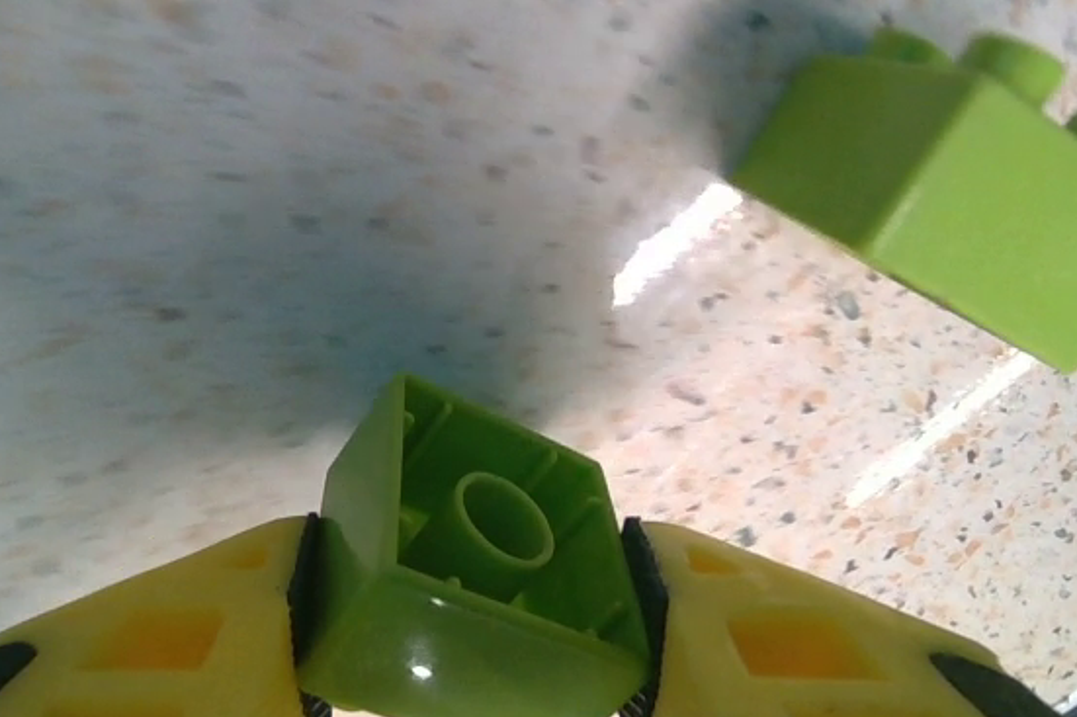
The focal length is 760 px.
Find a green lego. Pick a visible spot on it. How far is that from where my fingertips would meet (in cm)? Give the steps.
Where the fingertips would meet: pixel (477, 567), depth ≈ 9.3 cm
Green lego: pixel (925, 161), depth ≈ 7.1 cm
Forward = object depth - fingertip depth = 7.1 - 9.3 = -2.2 cm
Right of the fingertips ≈ 4.2 cm
Down from the fingertips ≈ -4.6 cm
Distance = √(forward² + right² + down²) = √((-2.2)² + 4.2² + (-4.6)²) = 6.6 cm
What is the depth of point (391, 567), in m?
0.07
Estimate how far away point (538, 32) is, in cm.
9.3
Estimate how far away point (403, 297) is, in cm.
10.3
